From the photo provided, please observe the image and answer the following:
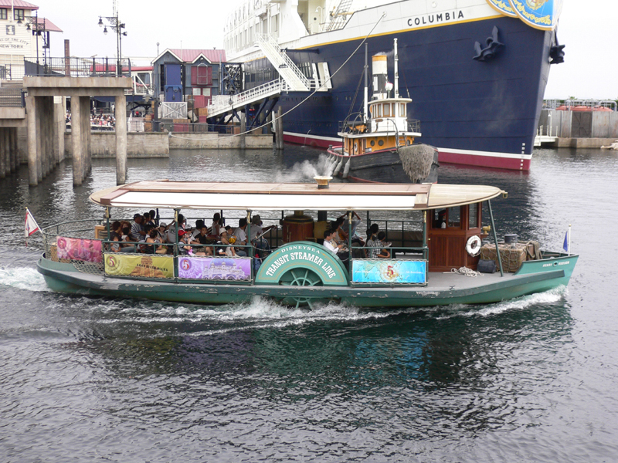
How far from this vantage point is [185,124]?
63.5 m

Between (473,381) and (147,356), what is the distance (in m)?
5.93

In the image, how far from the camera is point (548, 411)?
10.8 meters

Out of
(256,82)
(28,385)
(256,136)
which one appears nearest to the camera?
(28,385)

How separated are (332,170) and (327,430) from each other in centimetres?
3119

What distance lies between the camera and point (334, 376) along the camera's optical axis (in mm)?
12078

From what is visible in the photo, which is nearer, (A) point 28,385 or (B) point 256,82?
(A) point 28,385

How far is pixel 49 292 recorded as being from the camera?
648 inches

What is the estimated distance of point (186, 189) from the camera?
15.5 m

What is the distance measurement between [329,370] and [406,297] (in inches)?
111

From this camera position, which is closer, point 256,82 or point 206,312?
point 206,312

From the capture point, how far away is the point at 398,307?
597 inches

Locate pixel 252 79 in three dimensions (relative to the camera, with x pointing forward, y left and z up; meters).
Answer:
(77.94, 6.34, 17.19)

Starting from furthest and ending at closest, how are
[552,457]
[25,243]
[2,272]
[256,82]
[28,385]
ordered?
1. [256,82]
2. [25,243]
3. [2,272]
4. [28,385]
5. [552,457]

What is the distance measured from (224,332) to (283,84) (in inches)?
1878

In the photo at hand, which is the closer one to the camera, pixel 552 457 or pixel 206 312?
pixel 552 457

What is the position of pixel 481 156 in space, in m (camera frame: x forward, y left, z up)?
(44.25, -11.10, 4.84)

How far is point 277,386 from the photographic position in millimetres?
11734

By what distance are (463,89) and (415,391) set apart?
35115 millimetres

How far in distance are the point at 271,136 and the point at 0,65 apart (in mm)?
28136

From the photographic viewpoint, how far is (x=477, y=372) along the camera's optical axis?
482 inches

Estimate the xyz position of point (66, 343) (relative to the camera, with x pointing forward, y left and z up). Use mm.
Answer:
(13406, 4717, -2189)

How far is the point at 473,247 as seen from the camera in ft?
50.9
